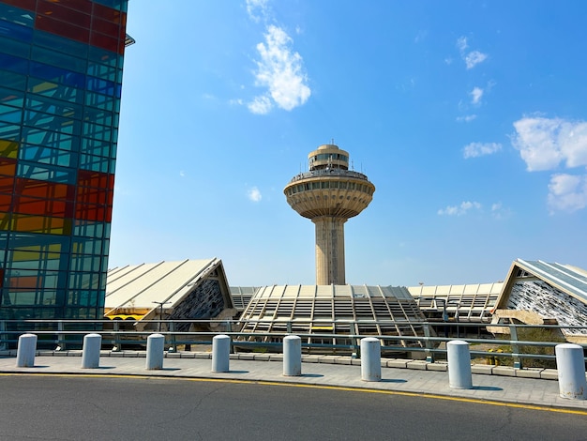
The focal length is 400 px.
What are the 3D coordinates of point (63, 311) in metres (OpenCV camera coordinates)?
(-13.84, 5.44, 24.20)

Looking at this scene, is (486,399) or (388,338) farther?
(388,338)

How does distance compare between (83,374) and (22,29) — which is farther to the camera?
(22,29)

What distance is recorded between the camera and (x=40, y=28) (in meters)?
25.5

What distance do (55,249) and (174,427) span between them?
71.5ft

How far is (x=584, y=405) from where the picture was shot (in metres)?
7.60

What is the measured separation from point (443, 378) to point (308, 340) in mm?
26824

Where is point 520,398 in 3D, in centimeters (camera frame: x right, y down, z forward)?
(463, 362, 820)

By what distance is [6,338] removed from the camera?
62.0 ft

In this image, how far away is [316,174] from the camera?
72.4 m

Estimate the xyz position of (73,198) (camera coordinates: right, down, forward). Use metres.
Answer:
(-13.85, -1.39, 25.36)

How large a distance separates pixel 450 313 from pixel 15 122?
65.7 metres

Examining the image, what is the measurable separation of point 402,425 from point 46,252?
24.0 metres

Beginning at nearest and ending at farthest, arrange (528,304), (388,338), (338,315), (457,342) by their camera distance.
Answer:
(457,342) < (388,338) < (338,315) < (528,304)

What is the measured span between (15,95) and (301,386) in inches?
973

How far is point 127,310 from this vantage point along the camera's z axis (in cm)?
4197

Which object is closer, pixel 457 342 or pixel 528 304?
pixel 457 342

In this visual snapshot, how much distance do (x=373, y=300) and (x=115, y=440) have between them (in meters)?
40.8

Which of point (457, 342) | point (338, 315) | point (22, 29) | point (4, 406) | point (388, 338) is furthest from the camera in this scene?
point (338, 315)

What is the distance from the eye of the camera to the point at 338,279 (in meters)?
67.8

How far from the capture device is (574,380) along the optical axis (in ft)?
26.6

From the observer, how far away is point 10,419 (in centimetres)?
712

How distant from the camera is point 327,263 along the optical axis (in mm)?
68500
